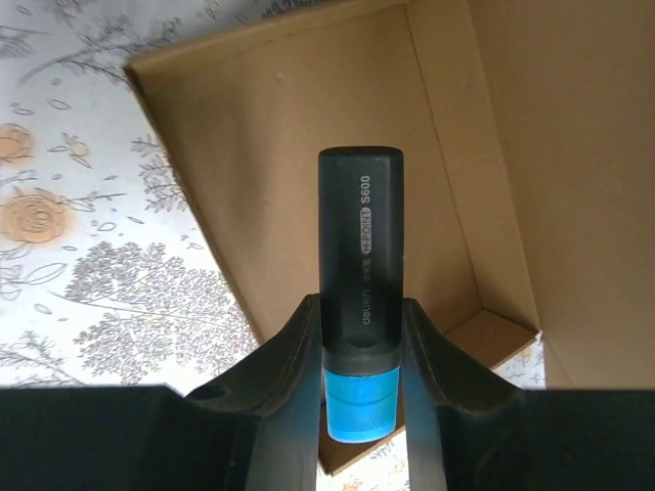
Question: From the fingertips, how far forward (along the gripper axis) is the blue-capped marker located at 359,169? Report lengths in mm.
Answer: 10mm

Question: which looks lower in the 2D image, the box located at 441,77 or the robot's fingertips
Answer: the robot's fingertips

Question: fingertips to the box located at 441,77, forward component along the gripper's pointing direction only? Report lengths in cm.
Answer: 19.4cm

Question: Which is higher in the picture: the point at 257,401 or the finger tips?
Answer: the finger tips

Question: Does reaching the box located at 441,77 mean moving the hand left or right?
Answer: right

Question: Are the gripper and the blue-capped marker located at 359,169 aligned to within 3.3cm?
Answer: no

